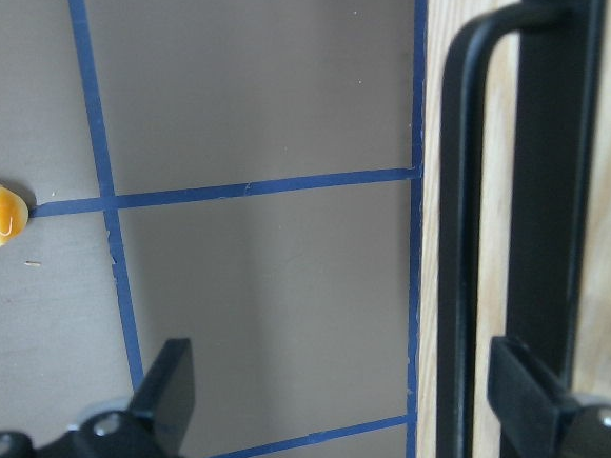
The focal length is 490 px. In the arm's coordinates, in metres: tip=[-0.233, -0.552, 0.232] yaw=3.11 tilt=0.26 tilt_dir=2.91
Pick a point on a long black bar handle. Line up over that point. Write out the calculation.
Long black bar handle: pixel (462, 93)
Where the gripper would land: (250, 206)
Error right in the picture ≈ 0.026 m
Error up in the picture ≈ 0.079 m
Picture right, in the arm's axes = (cos(yaw), sin(yaw)) = (cos(3.11), sin(3.11)) = (-1.000, 0.032)
Picture up, in the arm's axes = (-sin(yaw), cos(yaw)) = (-0.032, -1.000)
Move = error right × picture right + error up × picture up = 0.026 × (-1.000, 0.032) + 0.079 × (-0.032, -1.000) = (-0.029, -0.078) m
Goal = tip + move = (-0.233, -0.552) + (-0.029, -0.078) = (-0.262, -0.630) m
Distance to move = √((-0.029)² + (-0.078)²) = 0.083 m
Lined up to begin with (within 0.02 m)? 0.083 ≥ 0.02, so no
